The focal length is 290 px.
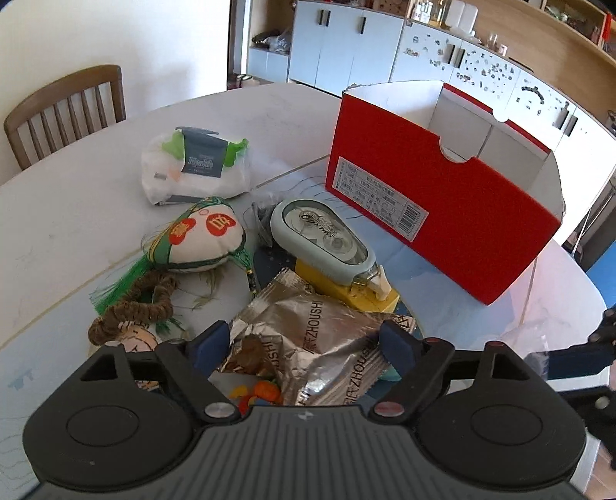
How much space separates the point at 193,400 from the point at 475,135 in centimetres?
49.0

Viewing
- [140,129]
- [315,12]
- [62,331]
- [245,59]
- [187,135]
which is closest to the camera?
[62,331]

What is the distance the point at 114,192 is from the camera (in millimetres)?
259

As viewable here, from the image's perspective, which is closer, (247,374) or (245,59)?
(247,374)

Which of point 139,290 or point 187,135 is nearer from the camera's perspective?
point 139,290

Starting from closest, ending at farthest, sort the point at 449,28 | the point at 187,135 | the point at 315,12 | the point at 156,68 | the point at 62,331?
the point at 62,331 < the point at 187,135 < the point at 156,68 < the point at 449,28 < the point at 315,12

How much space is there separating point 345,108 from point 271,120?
20.4 centimetres

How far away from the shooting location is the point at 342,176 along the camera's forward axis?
10.76 inches

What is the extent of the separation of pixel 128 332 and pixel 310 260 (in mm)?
121

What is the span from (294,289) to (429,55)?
198.5cm

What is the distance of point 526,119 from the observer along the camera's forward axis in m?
1.207

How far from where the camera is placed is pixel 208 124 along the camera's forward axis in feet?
1.217

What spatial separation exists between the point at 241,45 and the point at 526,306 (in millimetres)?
3180

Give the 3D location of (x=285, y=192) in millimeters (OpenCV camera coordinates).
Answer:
(-20, -65, 287)

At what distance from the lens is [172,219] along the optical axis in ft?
0.802

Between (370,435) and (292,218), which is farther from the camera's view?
(292,218)

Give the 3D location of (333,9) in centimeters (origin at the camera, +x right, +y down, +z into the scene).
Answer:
(22.6, -189.8, 159.7)

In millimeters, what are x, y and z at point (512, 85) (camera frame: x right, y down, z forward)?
(1242, -1019, 1149)

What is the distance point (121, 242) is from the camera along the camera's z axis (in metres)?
0.220

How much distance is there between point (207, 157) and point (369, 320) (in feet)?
0.674

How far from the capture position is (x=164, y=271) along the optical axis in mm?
191

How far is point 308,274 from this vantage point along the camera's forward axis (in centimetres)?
20.0

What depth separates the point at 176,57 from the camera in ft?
2.858
